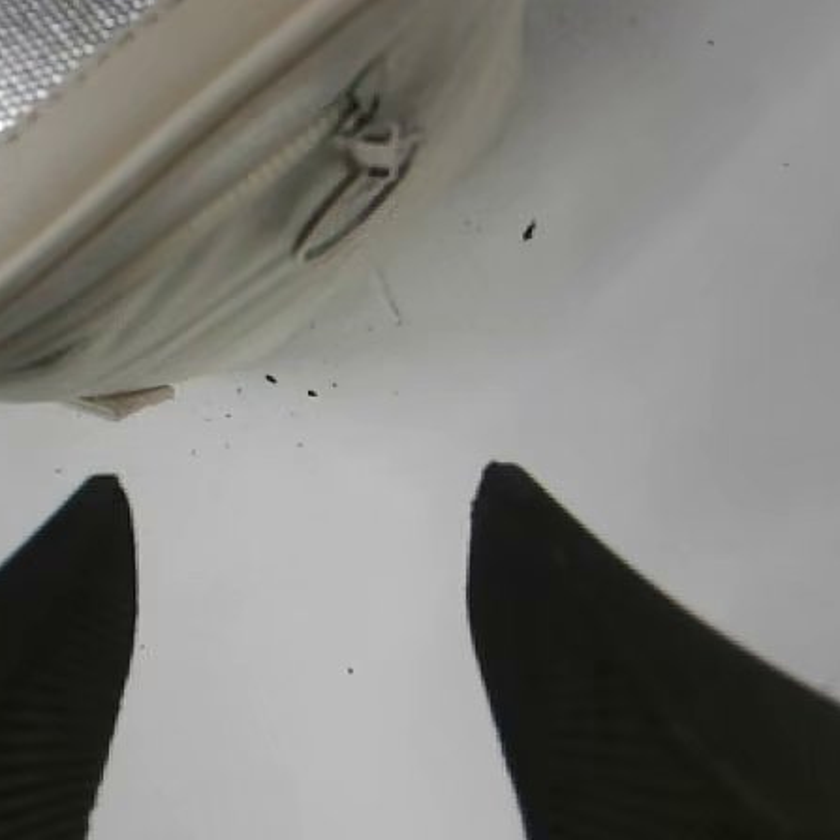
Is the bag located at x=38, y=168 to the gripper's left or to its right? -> left
